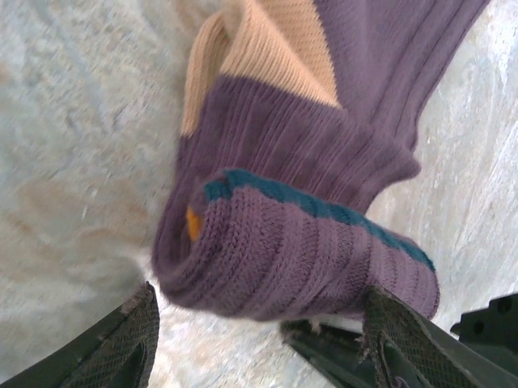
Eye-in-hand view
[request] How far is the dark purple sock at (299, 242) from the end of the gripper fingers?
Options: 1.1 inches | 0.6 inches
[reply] 1.1 inches
